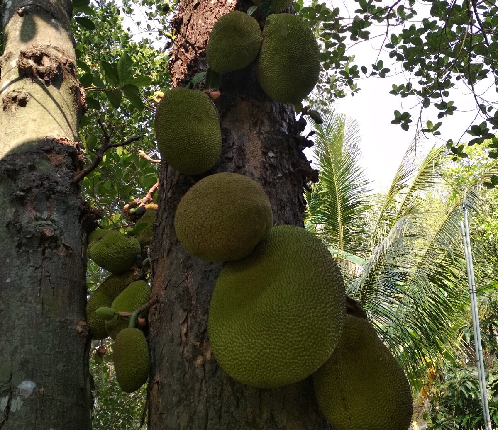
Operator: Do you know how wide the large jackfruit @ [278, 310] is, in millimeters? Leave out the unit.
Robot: 309
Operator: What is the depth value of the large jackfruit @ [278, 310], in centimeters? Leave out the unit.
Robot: 132.6
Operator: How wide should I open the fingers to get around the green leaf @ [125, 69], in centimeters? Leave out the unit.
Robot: 5.5
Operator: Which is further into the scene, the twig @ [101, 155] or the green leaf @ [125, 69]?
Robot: green leaf
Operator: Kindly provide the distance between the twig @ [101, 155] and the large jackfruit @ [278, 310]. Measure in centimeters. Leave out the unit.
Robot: 63.5
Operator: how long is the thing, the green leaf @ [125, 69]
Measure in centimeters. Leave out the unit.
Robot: 11.7
